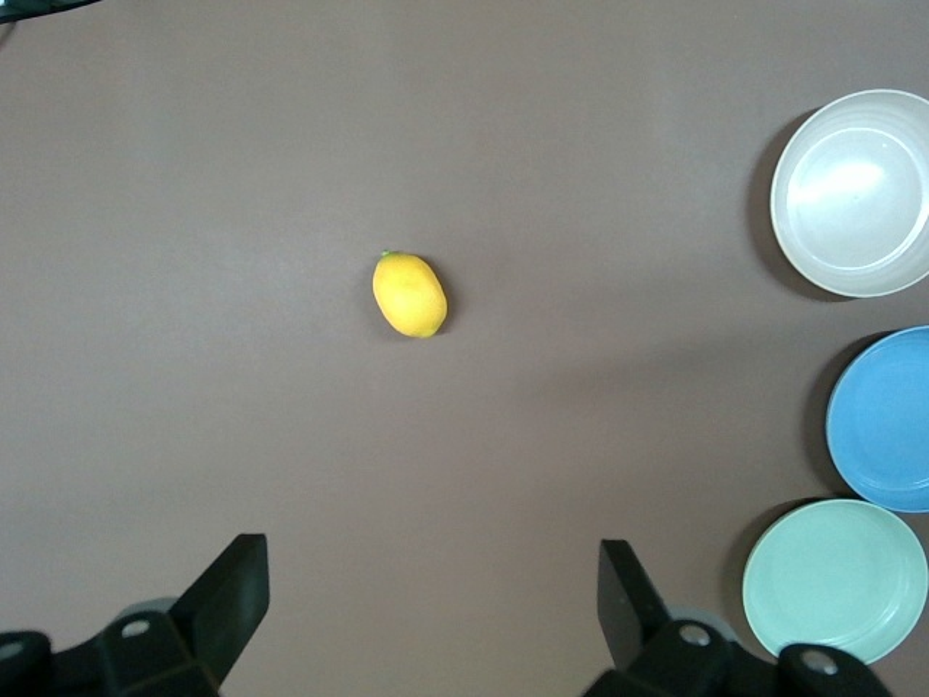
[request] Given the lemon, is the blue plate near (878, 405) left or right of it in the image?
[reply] right
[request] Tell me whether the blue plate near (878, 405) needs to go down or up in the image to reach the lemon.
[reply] up
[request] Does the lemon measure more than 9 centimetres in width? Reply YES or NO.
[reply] NO
